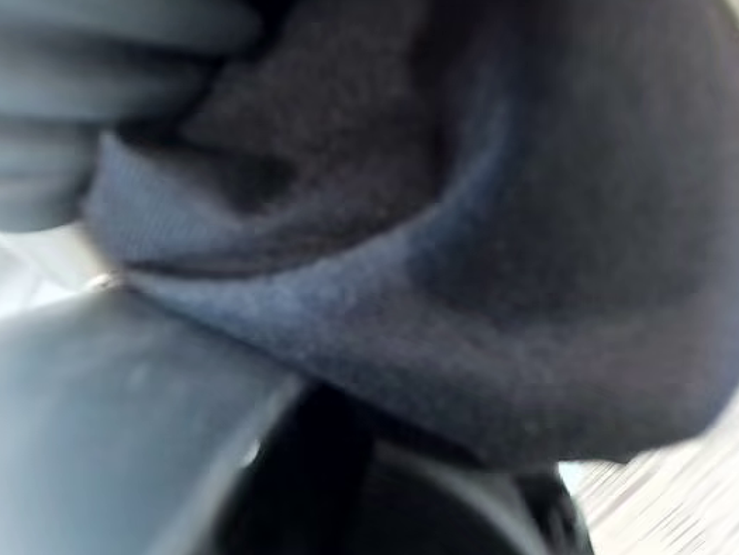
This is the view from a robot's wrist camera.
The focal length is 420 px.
> Range to the spot at (x=147, y=475)? Give it in metres.
0.047 metres
> camera to the spot at (x=82, y=123) distance pls
Give it in metres.
0.058 metres
> Tell me how far into the scene the spot at (x=704, y=35) sits, measured from the camera. Give it in metres.
0.060 metres
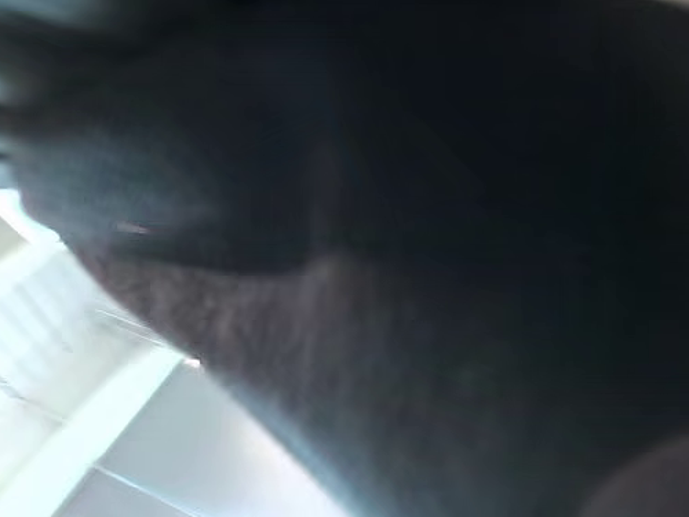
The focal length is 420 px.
> Range to the spot at (x=423, y=280)? Give it in metres.
0.054 metres
> camera to the spot at (x=408, y=167) distance pls
Give it in metres.
0.055 metres
> Tell me how far into the scene the spot at (x=248, y=270) sits, measured from the camera. Give it in metres.
0.062 metres
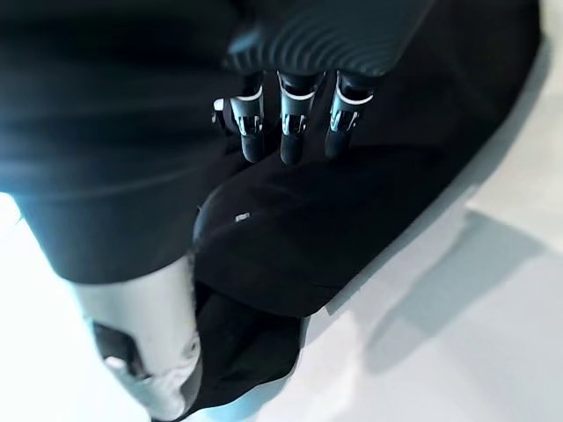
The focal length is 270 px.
> Range to the spot at (x=185, y=199)? Give it in metres.
0.062 metres
> camera to the spot at (x=434, y=62) distance pls
Give it in metres.
0.151 metres
> Tell me how far into the scene the spot at (x=374, y=65) sits, measured from the camera. Give it in metres.
0.068 metres
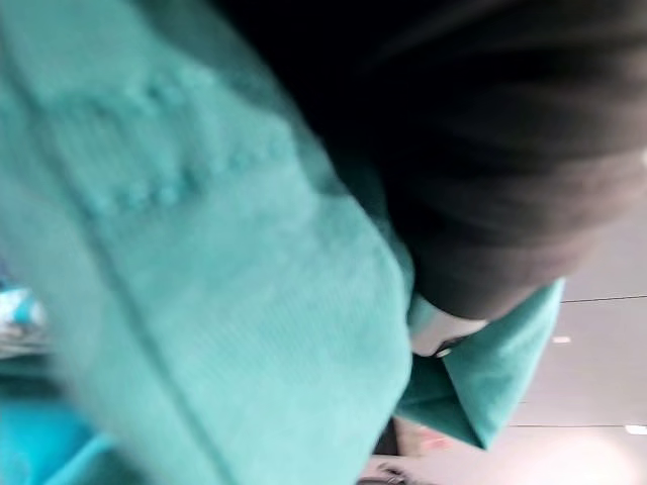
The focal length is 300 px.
> Range to the spot at (x=127, y=231)? Give it in metres.
0.048 metres
> camera to the spot at (x=610, y=100) distance pls
Give it in metres.
0.054 metres
> Tell me how far into the scene the spot at (x=308, y=205) sits, measured from the camera. Give it in metres.
0.062 metres
